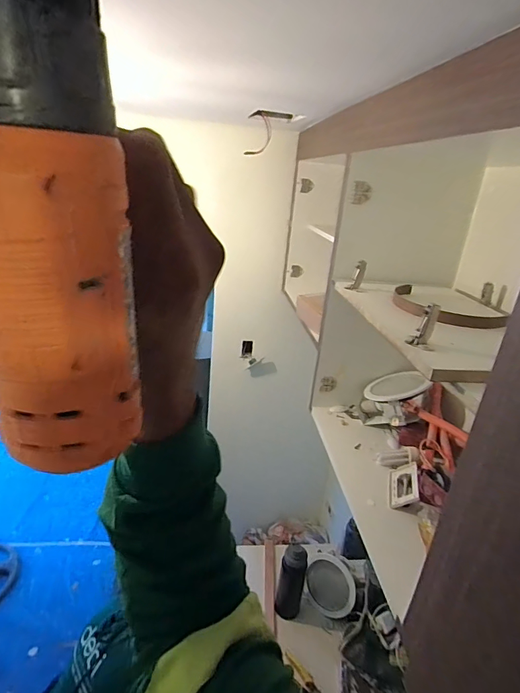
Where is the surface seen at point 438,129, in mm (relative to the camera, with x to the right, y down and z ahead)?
(253, -308, 566)

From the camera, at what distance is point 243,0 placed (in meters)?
1.05

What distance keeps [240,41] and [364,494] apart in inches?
49.24

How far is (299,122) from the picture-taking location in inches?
51.61

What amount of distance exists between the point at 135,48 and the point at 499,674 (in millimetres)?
1552

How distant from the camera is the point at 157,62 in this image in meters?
1.20

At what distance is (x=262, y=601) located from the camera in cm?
128.8

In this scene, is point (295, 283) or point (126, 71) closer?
point (126, 71)

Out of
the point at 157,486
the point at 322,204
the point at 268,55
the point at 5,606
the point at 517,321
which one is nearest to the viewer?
the point at 157,486

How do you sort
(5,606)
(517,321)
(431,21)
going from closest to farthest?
(517,321) < (431,21) < (5,606)

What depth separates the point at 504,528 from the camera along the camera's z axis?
38.4 centimetres

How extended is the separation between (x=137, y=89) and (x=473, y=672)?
1.57 metres

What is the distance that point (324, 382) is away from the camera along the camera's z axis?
121.2 centimetres

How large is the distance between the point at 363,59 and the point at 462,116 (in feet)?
2.23

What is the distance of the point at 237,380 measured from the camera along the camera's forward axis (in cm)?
259.8

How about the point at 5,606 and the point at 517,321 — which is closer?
the point at 517,321

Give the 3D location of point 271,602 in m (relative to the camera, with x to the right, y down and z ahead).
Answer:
(0.037, 0.812, 1.268)

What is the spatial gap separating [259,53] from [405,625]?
4.570ft

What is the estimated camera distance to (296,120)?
131.4 centimetres

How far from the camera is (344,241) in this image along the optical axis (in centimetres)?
106.1

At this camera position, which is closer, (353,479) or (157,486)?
(157,486)

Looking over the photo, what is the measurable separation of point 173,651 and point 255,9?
135.4 centimetres

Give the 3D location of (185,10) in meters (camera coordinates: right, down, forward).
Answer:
(-0.202, -0.912, 1.084)
